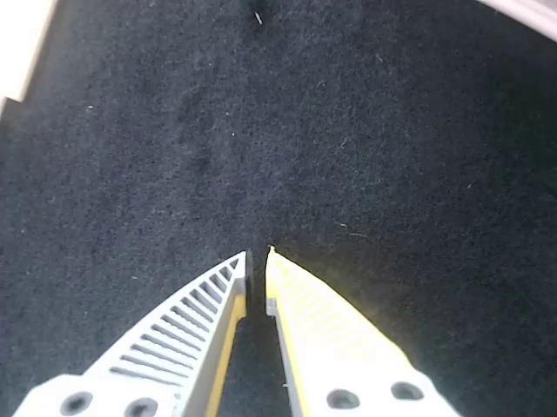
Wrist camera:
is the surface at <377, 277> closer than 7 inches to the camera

Yes.

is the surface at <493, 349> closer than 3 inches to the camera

No.

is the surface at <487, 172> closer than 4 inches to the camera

No.

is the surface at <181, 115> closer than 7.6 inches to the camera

Yes.

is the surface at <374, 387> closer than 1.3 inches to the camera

No.

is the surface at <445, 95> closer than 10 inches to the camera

Yes.

